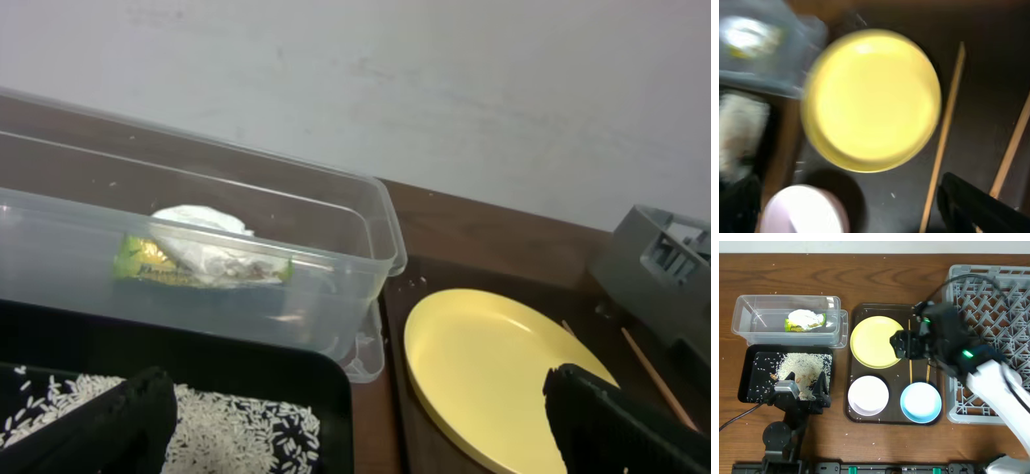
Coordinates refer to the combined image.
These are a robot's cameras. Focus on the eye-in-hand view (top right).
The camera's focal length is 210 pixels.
Operator: Would the plate at <870, 100> go between two walls 10 cm apart? Answer yes or no.
Robot: No.
Operator: camera to the plate at <870, 100> distance pls
(Unit: centimetres) No need to be exact.
Robot: Approximately 29 cm.
